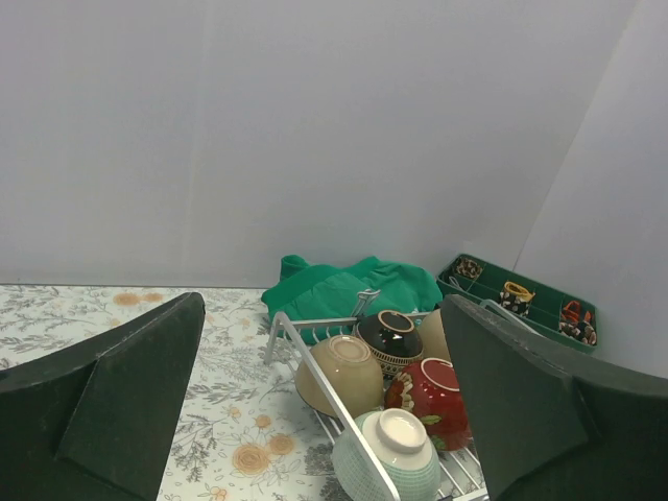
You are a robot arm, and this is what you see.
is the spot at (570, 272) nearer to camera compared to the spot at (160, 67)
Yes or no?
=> no
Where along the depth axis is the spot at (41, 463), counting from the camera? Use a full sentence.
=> The camera is separated from the spot at (41, 463) by 2.6 in.
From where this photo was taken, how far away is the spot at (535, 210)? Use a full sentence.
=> Seen from the camera, the spot at (535, 210) lies at a depth of 39.5 in.
